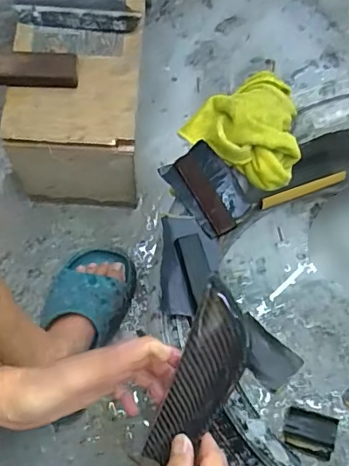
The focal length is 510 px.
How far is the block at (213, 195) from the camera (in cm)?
59.7
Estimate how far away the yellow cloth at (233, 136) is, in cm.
59.9
